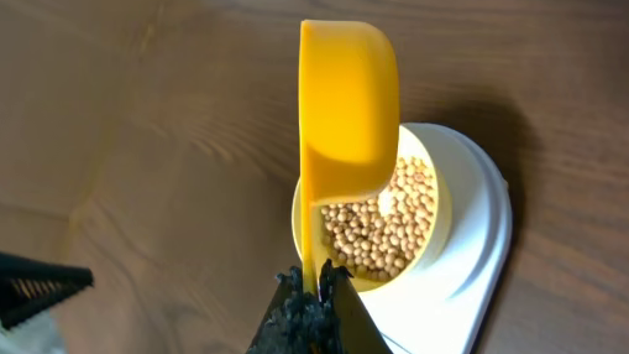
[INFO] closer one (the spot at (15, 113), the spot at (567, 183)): The spot at (567, 183).
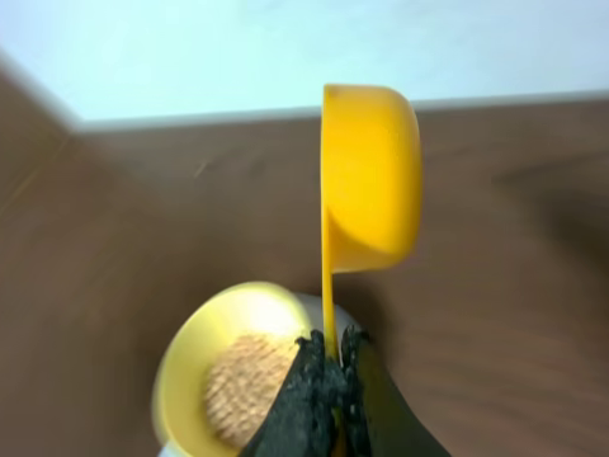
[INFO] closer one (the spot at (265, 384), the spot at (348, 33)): The spot at (265, 384).
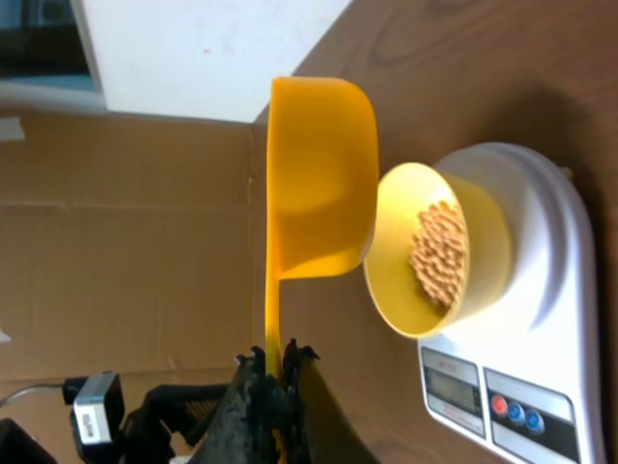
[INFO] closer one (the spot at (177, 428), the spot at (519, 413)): The spot at (519, 413).
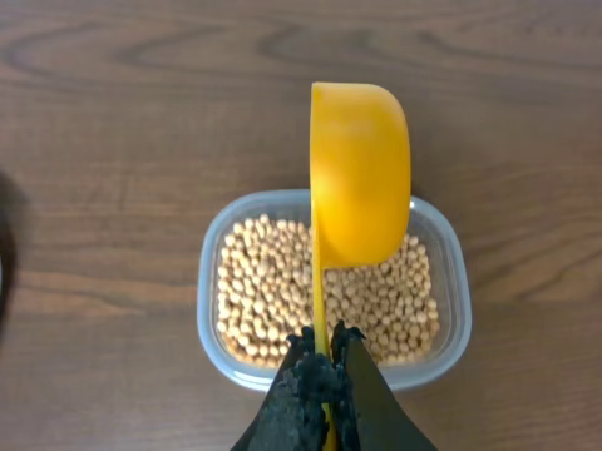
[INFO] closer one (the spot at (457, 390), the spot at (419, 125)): The spot at (457, 390).
